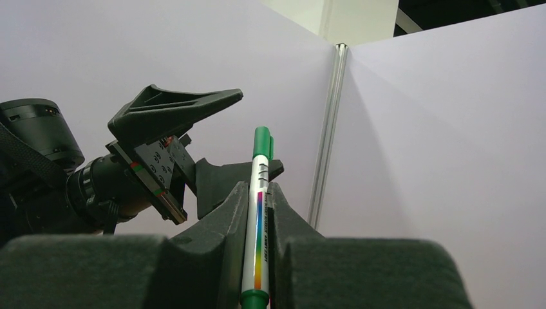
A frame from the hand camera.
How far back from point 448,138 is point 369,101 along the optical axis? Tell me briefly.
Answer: Subtracting the depth of point 448,138 from that of point 369,101 gives 169 mm.
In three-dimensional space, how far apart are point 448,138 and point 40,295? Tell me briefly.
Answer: In the real scene, point 448,138 and point 40,295 are separated by 754 mm, point to point.
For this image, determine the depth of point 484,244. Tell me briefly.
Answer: Seen from the camera, point 484,244 lies at a depth of 575 mm.
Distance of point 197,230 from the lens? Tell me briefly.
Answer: Point 197,230 is at a depth of 83 mm.
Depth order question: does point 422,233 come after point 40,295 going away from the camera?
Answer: yes
